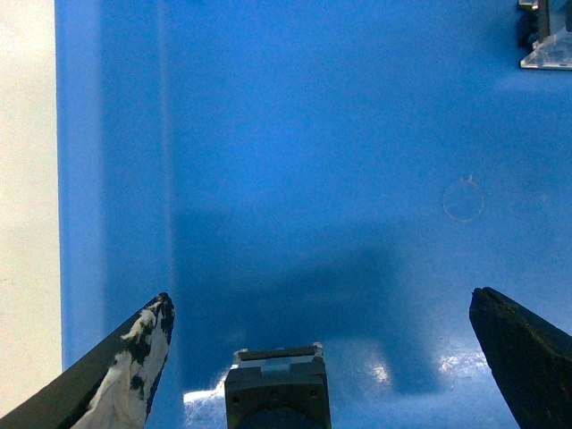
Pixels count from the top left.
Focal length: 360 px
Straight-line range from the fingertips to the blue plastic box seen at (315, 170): 61 mm.
